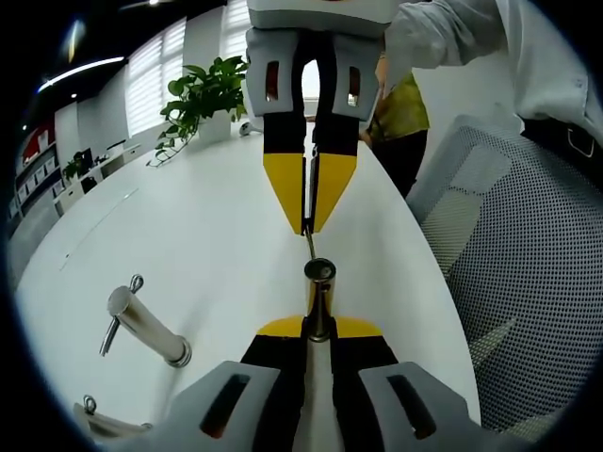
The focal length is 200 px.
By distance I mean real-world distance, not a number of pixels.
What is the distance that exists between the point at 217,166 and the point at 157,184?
0.505 feet

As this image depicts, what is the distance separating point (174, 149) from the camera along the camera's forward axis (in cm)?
59.6

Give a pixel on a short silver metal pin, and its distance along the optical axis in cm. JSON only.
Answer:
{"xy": [317, 282], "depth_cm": 8.0}

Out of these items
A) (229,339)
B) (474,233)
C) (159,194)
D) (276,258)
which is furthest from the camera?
(159,194)

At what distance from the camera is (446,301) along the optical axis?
13.0 centimetres

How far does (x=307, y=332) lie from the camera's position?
10.7 centimetres

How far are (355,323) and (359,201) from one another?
0.622 feet

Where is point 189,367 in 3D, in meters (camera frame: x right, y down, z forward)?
(-0.082, 0.090, 0.086)

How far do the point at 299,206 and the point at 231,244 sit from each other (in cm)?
11.5

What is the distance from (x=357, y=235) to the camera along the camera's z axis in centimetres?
20.0

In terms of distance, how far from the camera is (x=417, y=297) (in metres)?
0.137

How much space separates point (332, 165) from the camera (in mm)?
100

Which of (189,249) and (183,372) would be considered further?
(189,249)

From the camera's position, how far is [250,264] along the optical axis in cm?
16.7

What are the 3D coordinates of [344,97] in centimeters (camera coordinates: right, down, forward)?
(1.5, -7.1, 9.0)

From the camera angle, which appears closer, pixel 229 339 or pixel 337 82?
pixel 337 82

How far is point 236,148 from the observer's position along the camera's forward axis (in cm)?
53.7

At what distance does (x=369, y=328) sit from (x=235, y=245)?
0.489 feet
